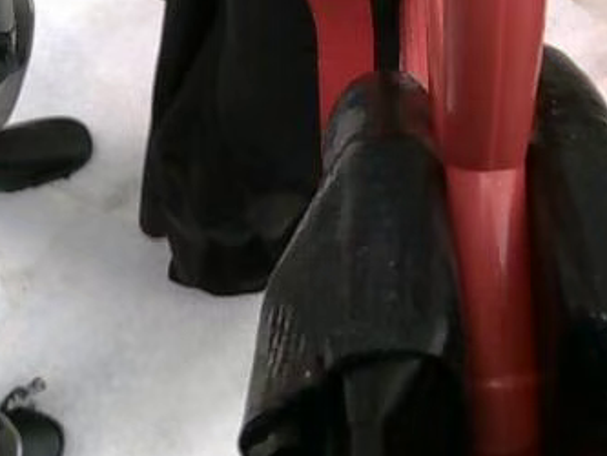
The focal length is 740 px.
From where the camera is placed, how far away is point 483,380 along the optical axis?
0.211ft

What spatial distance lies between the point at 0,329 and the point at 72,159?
0.183 metres

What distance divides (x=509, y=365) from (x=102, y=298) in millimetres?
778

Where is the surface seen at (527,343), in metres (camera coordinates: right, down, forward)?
(0.020, 0.010, 0.064)

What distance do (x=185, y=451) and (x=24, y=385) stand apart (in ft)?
0.547

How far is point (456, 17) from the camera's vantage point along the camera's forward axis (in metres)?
0.058

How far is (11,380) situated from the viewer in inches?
30.63

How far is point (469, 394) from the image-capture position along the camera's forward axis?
0.065 m

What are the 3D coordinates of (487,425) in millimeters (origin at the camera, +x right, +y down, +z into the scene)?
(16, 17, 65)

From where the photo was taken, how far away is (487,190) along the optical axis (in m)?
0.064

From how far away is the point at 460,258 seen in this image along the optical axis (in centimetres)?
6.5

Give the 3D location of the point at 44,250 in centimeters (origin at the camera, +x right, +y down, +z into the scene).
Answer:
(-26.2, 2.0, 81.1)

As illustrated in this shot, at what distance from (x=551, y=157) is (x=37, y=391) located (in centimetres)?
77.7

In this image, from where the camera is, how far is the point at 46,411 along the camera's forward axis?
776 millimetres

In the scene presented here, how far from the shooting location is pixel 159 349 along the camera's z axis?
80.4cm

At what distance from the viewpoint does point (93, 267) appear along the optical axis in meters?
0.814
